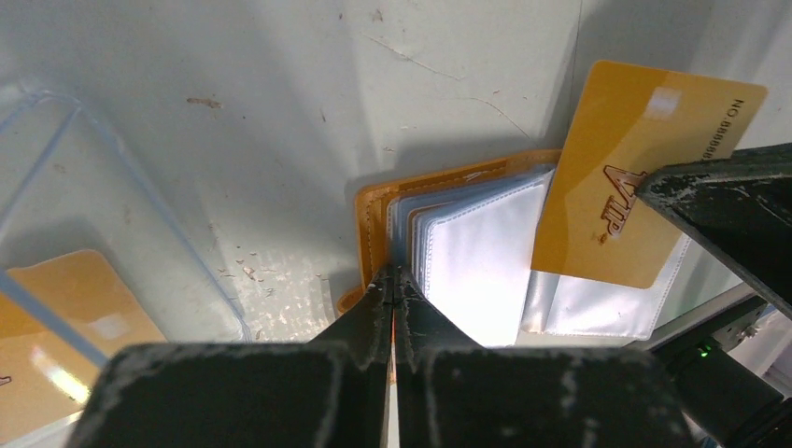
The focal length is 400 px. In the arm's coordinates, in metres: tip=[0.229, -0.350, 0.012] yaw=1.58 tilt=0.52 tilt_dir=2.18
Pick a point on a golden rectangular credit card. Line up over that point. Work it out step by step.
Golden rectangular credit card: pixel (658, 117)
Going straight down, the gripper lands at: (387, 266)
Offset right in the image ≈ 0.089 m
Offset up in the image ≈ 0.053 m
Image right, in the arm's axes = (cos(yaw), sin(yaw)) = (cos(1.58), sin(1.58)) = (-0.009, 1.000)
Image up, in the arm's axes = (-sin(yaw), cos(yaw)) = (-1.000, -0.009)
Move = offset right · image right + offset up · image up = 0.089 · (-0.009, 1.000) + 0.053 · (-1.000, -0.009) = (-0.054, 0.089) m
Target = tip + move = (0.229, -0.350) + (-0.054, 0.089) = (0.175, -0.261) m
Distance to move = √((-0.054)² + 0.089²) = 0.104 m
Lined up before the move (within 0.02 m)? 0.104 ≥ 0.02, so no
